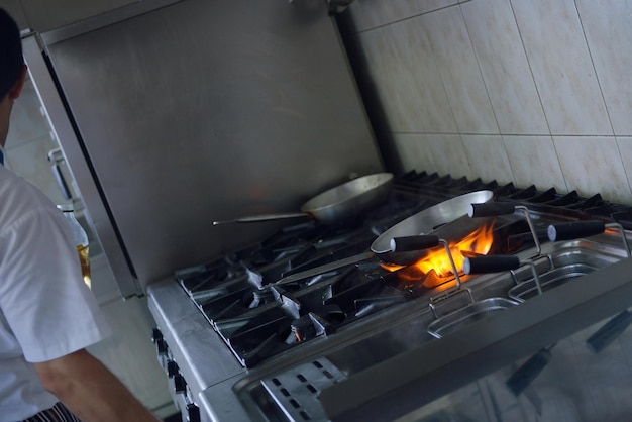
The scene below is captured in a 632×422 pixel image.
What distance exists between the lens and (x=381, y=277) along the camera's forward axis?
128 centimetres

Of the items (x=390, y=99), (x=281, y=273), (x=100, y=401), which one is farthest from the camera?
(x=390, y=99)

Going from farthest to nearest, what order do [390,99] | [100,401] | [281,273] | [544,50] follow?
[390,99] → [281,273] → [544,50] → [100,401]

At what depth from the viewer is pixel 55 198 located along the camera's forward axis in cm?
310

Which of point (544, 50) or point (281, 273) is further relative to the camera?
point (281, 273)

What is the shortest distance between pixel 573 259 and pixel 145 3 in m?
1.20

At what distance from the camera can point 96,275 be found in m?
2.54

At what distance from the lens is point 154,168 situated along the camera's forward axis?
6.32ft

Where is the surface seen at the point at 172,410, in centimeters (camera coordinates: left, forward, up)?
(48, 257, -66)

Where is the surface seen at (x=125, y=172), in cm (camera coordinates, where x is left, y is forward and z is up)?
(47, 191, 10)

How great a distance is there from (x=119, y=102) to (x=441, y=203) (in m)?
0.89

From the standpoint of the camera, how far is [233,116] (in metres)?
1.97

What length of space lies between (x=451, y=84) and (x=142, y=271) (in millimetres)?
875

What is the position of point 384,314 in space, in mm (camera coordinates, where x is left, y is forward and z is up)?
(-102, 1164, -155)

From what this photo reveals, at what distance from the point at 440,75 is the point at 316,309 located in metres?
0.68

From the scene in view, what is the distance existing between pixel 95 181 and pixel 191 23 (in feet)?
1.49

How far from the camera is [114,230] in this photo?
76.5 inches

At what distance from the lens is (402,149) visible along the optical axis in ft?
6.75

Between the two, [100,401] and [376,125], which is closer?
[100,401]

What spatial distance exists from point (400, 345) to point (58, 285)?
0.47 m

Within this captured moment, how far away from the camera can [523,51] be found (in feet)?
4.53

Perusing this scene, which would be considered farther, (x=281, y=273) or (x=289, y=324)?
(x=281, y=273)

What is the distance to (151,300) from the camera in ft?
5.94
